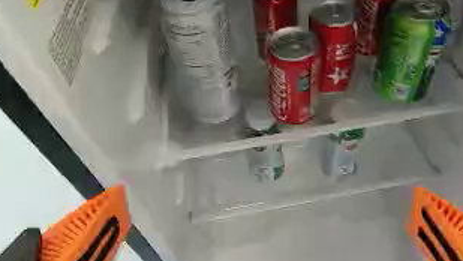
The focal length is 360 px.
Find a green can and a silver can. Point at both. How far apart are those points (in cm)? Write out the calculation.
Green can: pixel (406, 42), depth ≈ 36.9 cm
Silver can: pixel (197, 32), depth ≈ 33.7 cm
Gap across the image ≈ 21.0 cm
Depth gap = 36.9 - 33.7 = 3.2 cm
Total distance = √(gap across the image² + depth gap²) = √(21.0² + 3.2²) = 21.2 cm
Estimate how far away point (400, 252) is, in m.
0.689
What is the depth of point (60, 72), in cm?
21.9
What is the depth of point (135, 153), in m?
0.335
